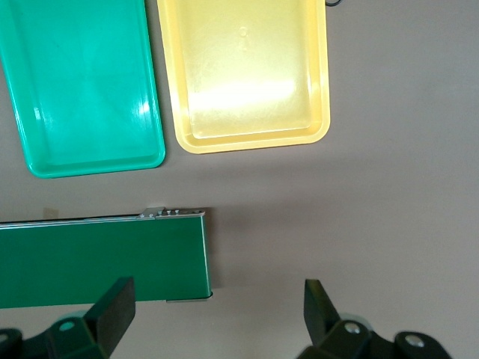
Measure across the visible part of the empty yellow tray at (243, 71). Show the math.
True span: about 26.7 cm
Edges: (167, 77), (328, 70)
Span in the image = sqrt((328 - 167)^2 + (77 - 70)^2) = 161 px
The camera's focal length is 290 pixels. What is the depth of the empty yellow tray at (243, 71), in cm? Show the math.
Distance = focal length * true span / span in the image = 290 * 26.7 / 161 = 48.1 cm
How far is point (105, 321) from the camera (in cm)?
11.8
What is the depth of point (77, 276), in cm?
50.2
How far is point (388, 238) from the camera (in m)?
0.56
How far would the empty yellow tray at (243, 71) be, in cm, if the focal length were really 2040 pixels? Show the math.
Distance = focal length * true span / span in the image = 2040 * 26.7 / 161 = 338.3 cm
